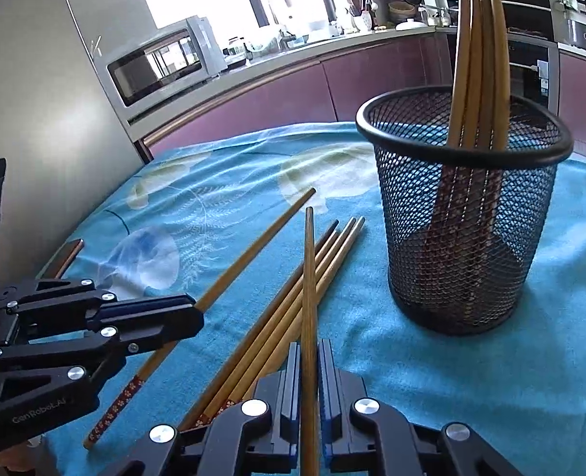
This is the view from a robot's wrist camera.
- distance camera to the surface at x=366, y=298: 0.160 m
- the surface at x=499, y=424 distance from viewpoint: 0.083 m
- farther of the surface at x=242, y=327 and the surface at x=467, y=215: The surface at x=242, y=327
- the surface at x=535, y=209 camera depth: 0.081 m
